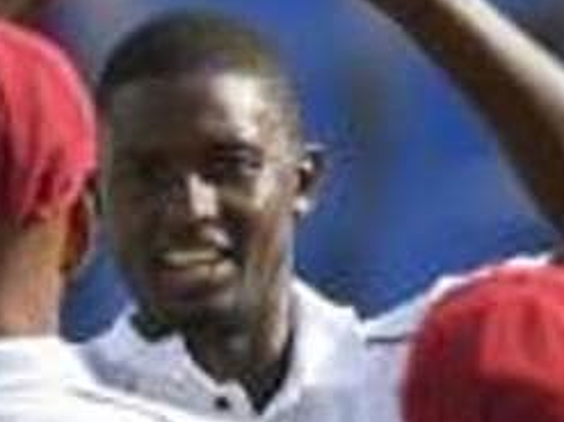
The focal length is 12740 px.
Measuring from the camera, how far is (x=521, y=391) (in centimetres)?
1079

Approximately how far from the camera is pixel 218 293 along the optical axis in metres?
14.0

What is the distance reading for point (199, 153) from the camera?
14.1 meters

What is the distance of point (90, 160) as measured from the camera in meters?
12.1

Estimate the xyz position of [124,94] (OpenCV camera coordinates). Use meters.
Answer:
(-0.18, -0.13, 14.27)

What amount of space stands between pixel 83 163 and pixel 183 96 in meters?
2.14

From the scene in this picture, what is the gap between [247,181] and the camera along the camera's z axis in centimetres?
1411

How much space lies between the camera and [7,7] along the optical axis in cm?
1373

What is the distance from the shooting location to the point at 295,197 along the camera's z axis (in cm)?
1429

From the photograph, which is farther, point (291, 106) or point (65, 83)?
point (291, 106)

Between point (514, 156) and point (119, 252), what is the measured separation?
0.72 metres

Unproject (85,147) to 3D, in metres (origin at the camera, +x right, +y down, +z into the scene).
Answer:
(-0.19, -0.06, 12.11)

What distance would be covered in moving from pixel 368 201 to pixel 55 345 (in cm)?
1260

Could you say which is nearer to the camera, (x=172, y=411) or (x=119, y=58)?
(x=172, y=411)

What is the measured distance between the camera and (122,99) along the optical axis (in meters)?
14.3

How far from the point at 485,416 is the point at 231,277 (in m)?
3.24

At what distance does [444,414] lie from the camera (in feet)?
35.6

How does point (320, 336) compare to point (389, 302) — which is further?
point (389, 302)

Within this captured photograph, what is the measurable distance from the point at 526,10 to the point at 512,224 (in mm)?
780

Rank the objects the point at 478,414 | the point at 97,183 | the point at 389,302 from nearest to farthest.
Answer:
the point at 478,414 → the point at 97,183 → the point at 389,302

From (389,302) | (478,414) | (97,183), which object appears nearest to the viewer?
(478,414)

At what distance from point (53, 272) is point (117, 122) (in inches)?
84.5

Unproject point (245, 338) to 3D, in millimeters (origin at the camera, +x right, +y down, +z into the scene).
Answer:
(-40, 141, 14070)
